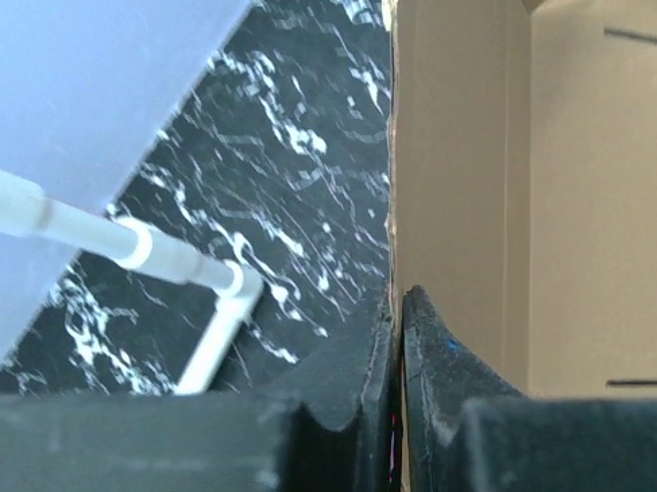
What's the camera's distance to the pipe joint at 143,250?
about 45.0 centimetres
In this image, is the point at 234,189 over 30 centimetres away from the camera?
yep
please estimate depth for the point at 225,352
about 60.5 centimetres
